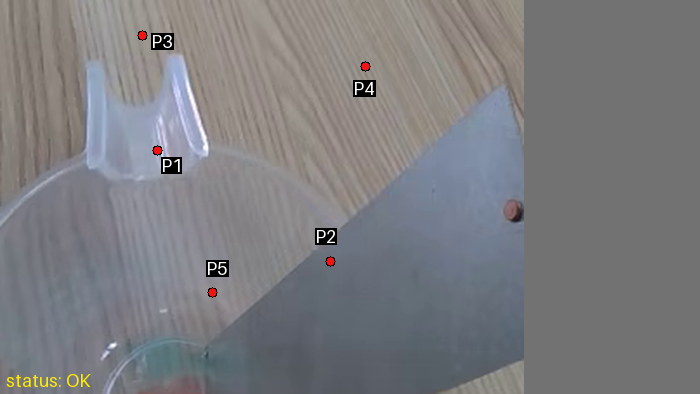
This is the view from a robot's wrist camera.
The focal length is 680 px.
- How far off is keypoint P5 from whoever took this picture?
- 0.245 m
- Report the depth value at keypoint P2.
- 0.127 m
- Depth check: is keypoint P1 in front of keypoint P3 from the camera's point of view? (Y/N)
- Y
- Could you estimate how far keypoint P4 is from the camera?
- 0.297 m
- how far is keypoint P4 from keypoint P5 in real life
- 0.123 m
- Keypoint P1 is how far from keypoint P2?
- 0.067 m
